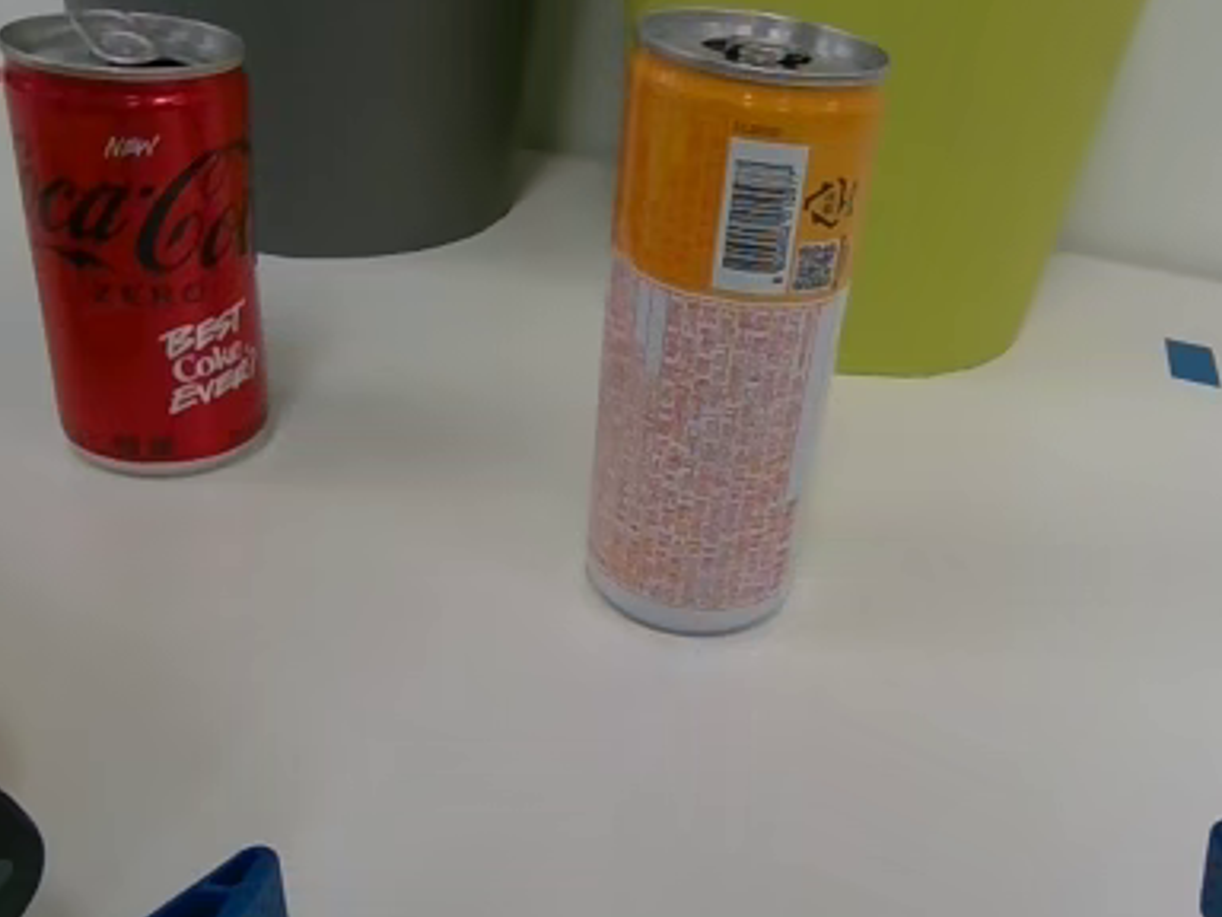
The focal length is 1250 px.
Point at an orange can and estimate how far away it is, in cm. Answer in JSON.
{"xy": [743, 176], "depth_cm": 23.5}
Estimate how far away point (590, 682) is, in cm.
28.1
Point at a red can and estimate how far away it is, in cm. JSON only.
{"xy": [132, 163], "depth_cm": 27.8}
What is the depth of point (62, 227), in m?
0.284
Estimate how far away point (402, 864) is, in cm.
23.2
